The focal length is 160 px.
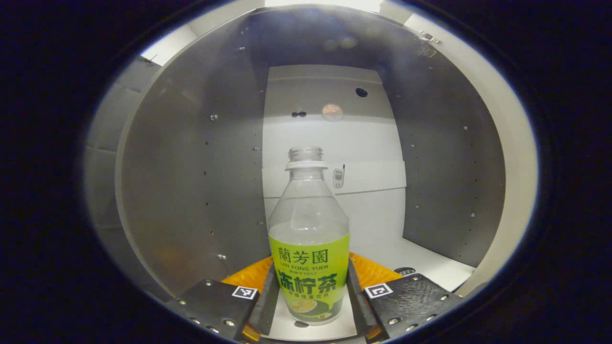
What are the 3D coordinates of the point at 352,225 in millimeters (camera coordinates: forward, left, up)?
(335, -110, -142)

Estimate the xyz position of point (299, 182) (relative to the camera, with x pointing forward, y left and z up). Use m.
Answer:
(0.109, 0.005, -0.007)

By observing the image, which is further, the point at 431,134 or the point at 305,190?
the point at 431,134

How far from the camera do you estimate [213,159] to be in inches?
5.73

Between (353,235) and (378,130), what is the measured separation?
1.032ft

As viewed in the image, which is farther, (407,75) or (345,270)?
(407,75)

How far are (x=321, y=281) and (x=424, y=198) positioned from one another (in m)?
0.317

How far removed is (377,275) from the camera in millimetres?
79

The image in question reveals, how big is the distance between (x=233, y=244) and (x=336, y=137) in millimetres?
322

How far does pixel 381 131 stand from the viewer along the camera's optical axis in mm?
359

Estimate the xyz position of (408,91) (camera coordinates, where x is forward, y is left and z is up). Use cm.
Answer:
(26.5, -25.4, 23.3)

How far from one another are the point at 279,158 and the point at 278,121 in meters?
0.107

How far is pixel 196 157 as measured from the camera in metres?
0.116

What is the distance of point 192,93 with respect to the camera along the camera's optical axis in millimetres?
93

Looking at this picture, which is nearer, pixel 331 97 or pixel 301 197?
pixel 301 197

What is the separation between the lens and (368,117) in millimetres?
360

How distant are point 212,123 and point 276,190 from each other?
0.225 m

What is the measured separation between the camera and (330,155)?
13.62 inches

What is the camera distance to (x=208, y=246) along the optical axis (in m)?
0.113

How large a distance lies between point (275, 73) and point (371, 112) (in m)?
0.312

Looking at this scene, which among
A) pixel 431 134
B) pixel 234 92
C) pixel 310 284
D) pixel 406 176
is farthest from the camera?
pixel 406 176

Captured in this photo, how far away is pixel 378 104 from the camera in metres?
0.367

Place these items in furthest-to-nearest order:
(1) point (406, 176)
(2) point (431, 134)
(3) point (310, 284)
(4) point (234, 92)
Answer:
(1) point (406, 176) → (2) point (431, 134) → (4) point (234, 92) → (3) point (310, 284)
